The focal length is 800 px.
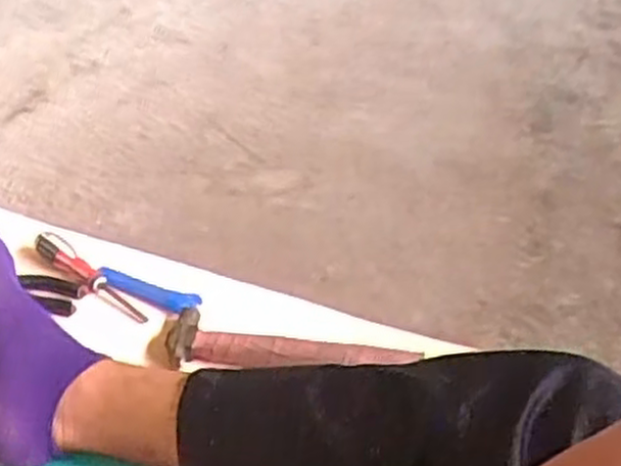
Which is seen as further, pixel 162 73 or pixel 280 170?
pixel 162 73

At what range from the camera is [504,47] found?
1.16 metres

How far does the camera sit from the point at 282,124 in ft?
3.64

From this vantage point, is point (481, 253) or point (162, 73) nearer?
point (481, 253)

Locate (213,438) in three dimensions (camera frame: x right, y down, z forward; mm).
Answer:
(-79, 169, 659)

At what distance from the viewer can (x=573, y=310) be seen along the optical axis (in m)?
0.86

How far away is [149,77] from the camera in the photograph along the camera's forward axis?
1.21 m

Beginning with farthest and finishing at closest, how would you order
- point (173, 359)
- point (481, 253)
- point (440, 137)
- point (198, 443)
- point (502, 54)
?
point (502, 54)
point (440, 137)
point (481, 253)
point (173, 359)
point (198, 443)

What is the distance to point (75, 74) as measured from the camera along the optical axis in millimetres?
1235

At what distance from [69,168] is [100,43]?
335mm

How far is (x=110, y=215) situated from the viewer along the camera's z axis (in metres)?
0.99

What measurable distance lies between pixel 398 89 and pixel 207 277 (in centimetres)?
37.8

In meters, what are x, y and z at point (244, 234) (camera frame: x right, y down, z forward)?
(-0.078, 0.002, 0.954)

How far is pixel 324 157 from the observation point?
3.441 ft

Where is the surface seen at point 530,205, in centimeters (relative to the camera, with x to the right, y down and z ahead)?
(25.8, -3.2, 95.0)

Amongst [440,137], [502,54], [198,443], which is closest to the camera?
[198,443]

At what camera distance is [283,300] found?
2.863ft

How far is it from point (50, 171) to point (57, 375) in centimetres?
41.7

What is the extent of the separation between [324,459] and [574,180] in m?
0.55

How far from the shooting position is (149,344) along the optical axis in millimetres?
829

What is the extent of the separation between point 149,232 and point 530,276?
0.45m

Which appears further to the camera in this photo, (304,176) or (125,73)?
(125,73)

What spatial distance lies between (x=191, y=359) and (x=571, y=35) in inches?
29.69
